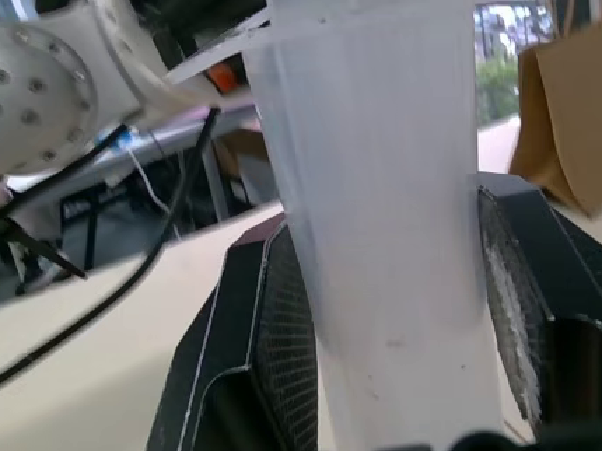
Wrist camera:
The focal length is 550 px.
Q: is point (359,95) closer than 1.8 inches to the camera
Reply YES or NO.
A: NO
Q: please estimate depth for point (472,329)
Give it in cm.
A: The camera sees point (472,329) at a depth of 9.9 centimetres.
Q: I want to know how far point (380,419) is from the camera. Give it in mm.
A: Along the camera's viewing axis, point (380,419) is 103 millimetres out.
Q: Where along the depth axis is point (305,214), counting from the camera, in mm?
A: Point (305,214) is at a depth of 90 millimetres.
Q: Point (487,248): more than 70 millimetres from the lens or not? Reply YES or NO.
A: YES
